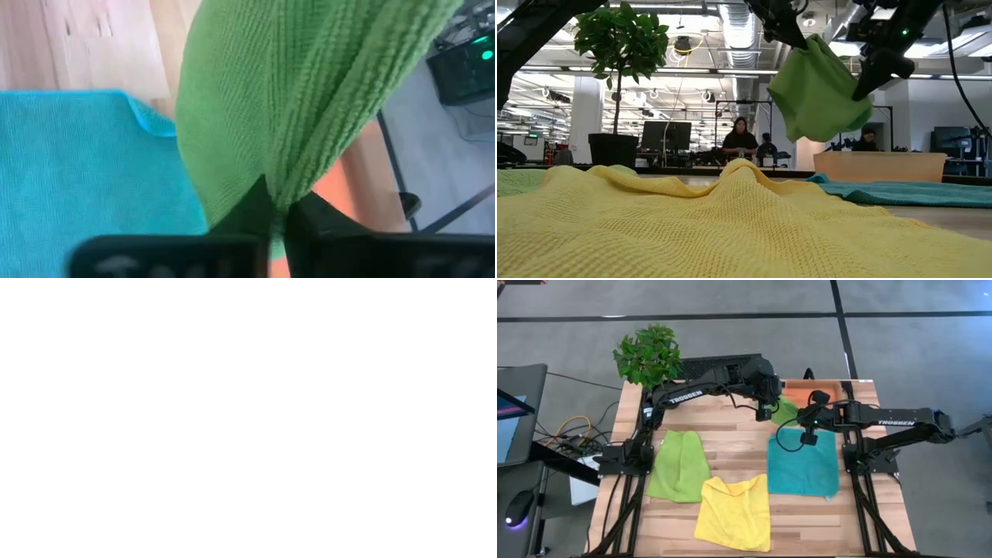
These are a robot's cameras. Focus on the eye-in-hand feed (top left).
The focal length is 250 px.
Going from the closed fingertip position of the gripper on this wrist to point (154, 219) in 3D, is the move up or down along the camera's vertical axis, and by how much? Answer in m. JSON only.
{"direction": "down", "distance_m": 0.056}

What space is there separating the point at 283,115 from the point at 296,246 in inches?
1.53

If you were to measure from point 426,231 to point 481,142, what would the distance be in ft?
4.304

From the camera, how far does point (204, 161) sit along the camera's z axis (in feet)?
0.443

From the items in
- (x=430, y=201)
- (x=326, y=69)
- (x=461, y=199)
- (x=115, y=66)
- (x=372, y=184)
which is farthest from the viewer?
(x=461, y=199)

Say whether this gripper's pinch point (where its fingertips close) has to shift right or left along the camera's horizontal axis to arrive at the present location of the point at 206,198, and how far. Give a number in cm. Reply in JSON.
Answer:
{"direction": "left", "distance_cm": 3.4}

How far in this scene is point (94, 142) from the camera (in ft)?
0.740

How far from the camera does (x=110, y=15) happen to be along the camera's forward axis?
0.255 meters

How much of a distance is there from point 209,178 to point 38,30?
227 mm

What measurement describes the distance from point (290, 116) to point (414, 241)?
48 mm

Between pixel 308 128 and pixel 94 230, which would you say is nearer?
pixel 308 128

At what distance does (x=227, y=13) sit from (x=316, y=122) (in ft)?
0.206

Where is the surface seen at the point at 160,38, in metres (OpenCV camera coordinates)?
(-0.098, -0.112, 0.274)

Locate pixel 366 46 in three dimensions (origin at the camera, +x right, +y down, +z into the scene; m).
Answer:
(0.030, -0.024, 0.063)

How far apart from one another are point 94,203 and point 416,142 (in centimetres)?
222.6

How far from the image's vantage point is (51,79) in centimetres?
22.1

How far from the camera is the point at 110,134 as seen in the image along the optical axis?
9.16 inches

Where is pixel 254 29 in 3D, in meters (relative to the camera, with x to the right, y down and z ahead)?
(0.002, -0.042, 0.094)

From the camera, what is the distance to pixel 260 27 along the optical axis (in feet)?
0.302

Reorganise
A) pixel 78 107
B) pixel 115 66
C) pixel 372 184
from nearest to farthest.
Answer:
pixel 78 107, pixel 115 66, pixel 372 184

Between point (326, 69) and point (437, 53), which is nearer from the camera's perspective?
point (326, 69)

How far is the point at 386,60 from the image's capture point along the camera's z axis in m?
0.061

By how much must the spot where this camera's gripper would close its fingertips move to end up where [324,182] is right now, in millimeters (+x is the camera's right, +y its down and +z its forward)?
(91, 38, 229)

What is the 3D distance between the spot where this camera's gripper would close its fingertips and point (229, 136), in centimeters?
2.9

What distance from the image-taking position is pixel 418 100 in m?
2.047

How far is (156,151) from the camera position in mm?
248

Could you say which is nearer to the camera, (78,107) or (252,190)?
(252,190)
